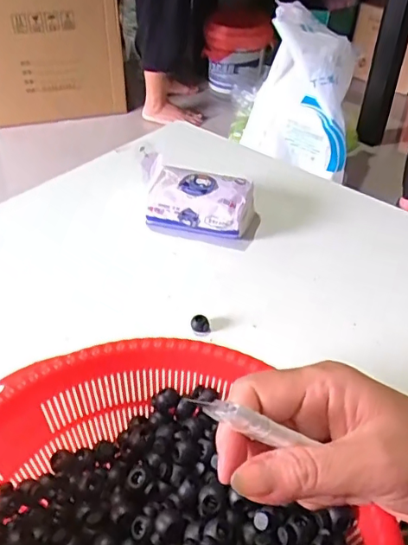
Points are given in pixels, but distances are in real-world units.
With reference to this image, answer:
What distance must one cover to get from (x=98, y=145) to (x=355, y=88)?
1142 mm

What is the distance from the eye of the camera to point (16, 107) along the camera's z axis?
1.662 meters

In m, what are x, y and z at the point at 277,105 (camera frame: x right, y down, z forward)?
(0.184, -0.422, 1.290)

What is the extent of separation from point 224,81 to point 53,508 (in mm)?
1829

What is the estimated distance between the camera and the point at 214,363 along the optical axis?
1.068 ft

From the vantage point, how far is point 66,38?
1.509 m

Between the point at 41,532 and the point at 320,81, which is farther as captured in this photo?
the point at 320,81

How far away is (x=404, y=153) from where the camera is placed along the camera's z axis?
1.899 metres

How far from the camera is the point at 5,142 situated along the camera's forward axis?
1706 mm

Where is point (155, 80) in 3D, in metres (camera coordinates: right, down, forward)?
(-0.157, -0.616, 1.640)

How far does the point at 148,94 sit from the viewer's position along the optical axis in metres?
1.695

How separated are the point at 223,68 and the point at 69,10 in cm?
59.6

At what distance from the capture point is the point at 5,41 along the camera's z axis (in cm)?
150.1

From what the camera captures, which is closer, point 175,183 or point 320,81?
point 175,183

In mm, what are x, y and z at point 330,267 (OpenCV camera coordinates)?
(131, -5, 528)

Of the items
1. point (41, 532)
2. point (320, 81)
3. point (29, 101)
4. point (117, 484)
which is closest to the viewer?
point (41, 532)

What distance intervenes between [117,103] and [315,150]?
2.797 ft

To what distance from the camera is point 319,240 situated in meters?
0.546

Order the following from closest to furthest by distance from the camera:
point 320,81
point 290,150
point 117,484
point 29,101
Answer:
point 117,484 < point 320,81 < point 290,150 < point 29,101

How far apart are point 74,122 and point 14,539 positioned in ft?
5.174

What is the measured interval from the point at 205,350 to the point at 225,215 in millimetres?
224

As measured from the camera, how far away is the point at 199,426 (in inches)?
12.75

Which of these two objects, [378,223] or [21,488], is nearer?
[21,488]
